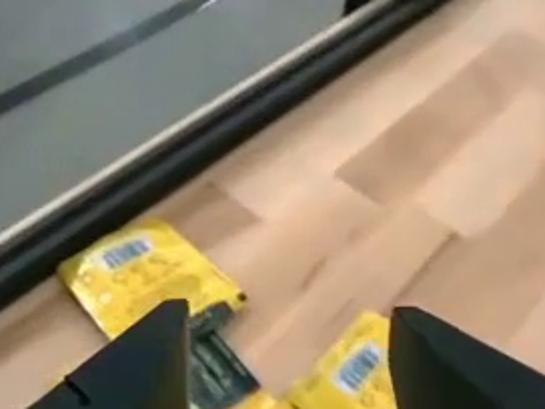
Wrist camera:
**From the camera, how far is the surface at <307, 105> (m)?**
0.421 m

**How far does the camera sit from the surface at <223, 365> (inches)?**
11.3 in

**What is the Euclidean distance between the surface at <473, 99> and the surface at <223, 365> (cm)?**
25.7 cm

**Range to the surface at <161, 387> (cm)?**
7.8 cm

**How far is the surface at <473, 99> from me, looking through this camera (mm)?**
437 mm

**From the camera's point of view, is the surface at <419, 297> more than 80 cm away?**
no

